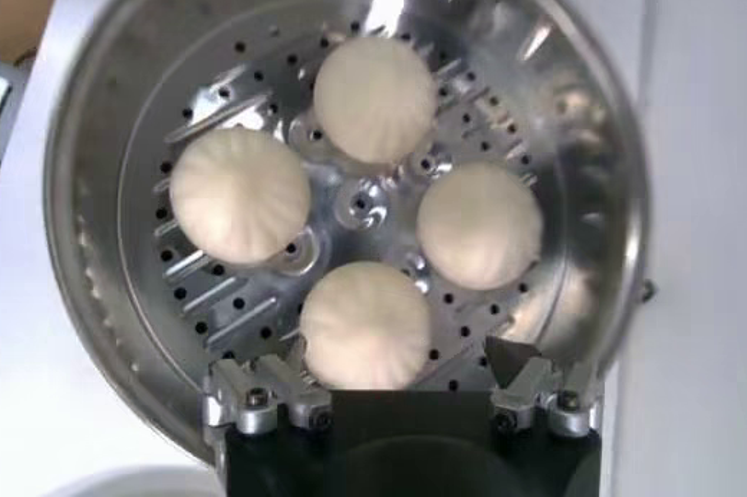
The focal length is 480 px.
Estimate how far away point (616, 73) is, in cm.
25.8
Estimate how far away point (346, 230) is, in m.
0.295
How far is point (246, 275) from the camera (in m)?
0.281
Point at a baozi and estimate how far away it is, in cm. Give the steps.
Position in the image: (368, 325)
Opposite edges: (300, 325), (430, 325)
Size in pixels = 430 - 300 = 130 px
True size ≈ 6.9 cm
Distance from the camera = focal length × true size / size in pixels = 480 × 6.9 / 130 = 25.5 cm
